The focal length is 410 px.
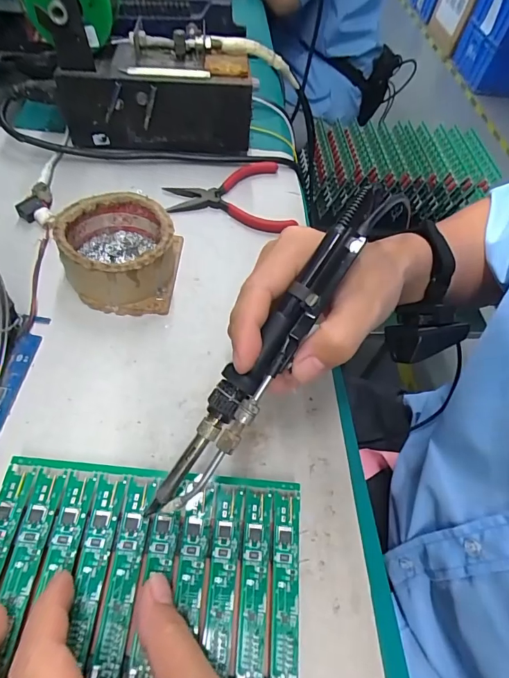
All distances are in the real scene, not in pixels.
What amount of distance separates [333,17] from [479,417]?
2.761 feet

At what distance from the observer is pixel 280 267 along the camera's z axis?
8.92 inches

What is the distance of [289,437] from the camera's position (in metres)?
0.278

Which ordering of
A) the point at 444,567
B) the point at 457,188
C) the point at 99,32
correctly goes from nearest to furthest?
1. the point at 444,567
2. the point at 99,32
3. the point at 457,188

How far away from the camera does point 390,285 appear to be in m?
0.248

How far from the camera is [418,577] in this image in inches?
14.10

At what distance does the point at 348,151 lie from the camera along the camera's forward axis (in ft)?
2.450

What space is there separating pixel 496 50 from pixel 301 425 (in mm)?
2781

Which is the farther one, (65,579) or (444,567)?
(444,567)

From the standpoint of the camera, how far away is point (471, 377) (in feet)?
0.990

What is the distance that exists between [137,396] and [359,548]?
17.0cm

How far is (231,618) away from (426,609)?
0.235 metres

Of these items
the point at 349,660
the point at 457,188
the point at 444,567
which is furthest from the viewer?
the point at 457,188

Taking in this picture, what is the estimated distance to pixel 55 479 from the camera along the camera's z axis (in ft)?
0.758

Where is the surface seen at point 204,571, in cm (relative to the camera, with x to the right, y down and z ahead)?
(-2.6, 12.3, 21.7)

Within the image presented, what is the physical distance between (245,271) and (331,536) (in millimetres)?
214

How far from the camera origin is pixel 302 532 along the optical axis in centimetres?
24.5

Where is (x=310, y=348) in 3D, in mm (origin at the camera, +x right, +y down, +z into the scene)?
(30, 5, 218)

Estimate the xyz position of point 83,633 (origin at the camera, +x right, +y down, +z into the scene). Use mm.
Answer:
(-82, 141, 197)

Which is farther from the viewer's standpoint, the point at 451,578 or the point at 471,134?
the point at 471,134

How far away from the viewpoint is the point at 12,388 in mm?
270

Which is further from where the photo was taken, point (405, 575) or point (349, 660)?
point (405, 575)

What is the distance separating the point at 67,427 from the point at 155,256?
0.129 m
